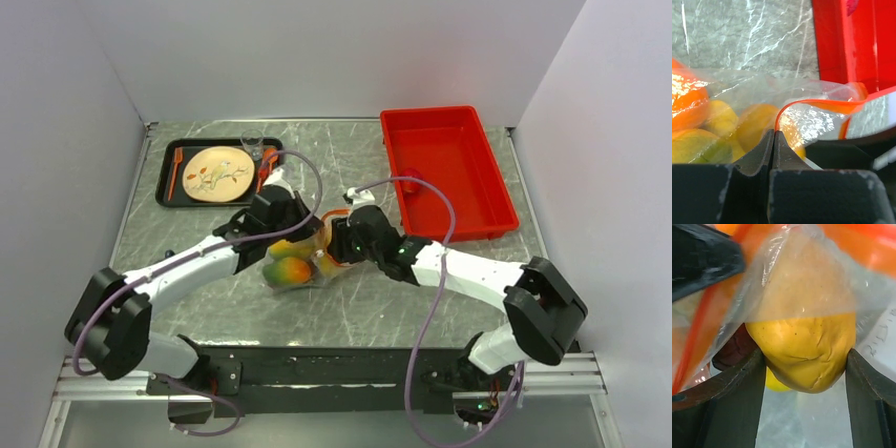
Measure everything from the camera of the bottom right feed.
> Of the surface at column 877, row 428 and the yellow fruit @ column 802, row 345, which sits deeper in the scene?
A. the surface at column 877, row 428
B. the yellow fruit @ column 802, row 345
B.
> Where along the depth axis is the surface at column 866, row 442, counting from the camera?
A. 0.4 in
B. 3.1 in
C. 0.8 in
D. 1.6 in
B.
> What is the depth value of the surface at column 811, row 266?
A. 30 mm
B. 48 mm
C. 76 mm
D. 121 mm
D.
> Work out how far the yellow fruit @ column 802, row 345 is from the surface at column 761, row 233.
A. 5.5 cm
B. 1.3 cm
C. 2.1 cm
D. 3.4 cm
A.
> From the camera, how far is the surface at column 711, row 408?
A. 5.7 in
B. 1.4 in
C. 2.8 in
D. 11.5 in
C.
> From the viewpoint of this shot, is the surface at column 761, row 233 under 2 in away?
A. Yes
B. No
B.
